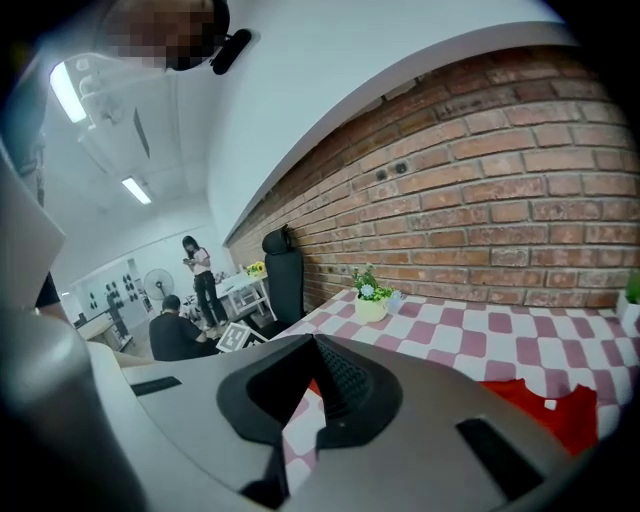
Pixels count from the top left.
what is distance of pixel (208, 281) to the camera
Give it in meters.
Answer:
2.150m
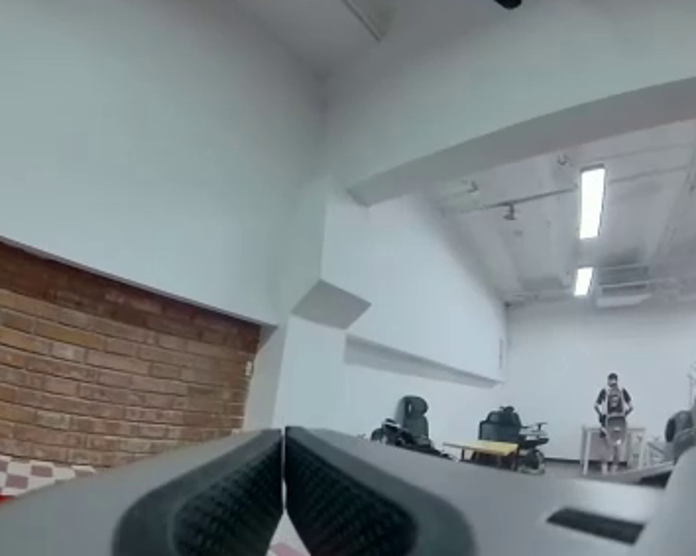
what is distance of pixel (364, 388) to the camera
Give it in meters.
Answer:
2.009m
